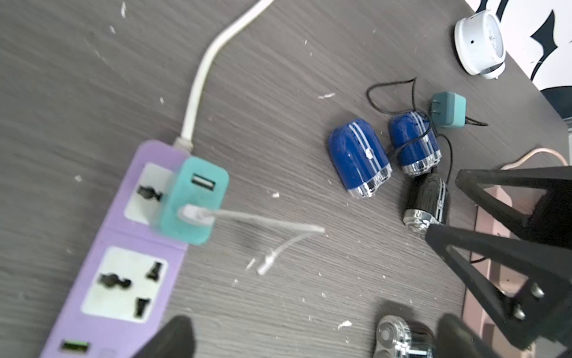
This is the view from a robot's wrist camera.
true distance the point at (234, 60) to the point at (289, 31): 0.075 metres
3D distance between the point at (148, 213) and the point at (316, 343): 0.179 metres
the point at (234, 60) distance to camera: 0.263 metres
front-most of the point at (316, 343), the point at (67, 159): the point at (67, 159)
